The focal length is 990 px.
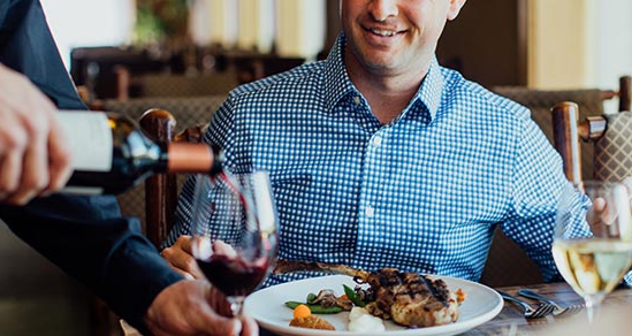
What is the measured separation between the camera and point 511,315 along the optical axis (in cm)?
148

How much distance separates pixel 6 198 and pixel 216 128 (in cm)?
117

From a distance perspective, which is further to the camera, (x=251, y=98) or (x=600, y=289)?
(x=251, y=98)

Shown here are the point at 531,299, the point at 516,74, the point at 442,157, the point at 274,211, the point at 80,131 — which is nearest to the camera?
the point at 80,131

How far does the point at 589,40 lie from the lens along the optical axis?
422 cm

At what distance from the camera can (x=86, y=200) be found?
1314 millimetres

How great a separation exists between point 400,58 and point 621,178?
590 mm

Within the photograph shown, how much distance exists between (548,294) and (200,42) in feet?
54.7

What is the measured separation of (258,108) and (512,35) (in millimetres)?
2657

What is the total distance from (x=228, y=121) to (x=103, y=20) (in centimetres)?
1893

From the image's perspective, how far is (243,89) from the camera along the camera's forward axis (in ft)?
6.91

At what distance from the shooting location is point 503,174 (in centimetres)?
198

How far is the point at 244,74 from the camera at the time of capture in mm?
4801

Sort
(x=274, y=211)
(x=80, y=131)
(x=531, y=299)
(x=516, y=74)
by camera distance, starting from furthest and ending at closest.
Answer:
(x=516, y=74)
(x=531, y=299)
(x=274, y=211)
(x=80, y=131)

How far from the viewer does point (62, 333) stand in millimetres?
3457

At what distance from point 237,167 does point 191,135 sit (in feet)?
0.37

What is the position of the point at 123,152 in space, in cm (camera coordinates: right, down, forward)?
(-19, -2, 99)

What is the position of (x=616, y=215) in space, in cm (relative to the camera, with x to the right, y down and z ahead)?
(37, 6, 122)

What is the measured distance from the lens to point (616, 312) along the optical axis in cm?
64

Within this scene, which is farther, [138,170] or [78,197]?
[78,197]

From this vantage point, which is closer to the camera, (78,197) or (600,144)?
(78,197)

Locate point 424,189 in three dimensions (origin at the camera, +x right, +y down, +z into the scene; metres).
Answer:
(0.21, 0.04, 1.95)

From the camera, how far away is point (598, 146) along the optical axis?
85.2 inches
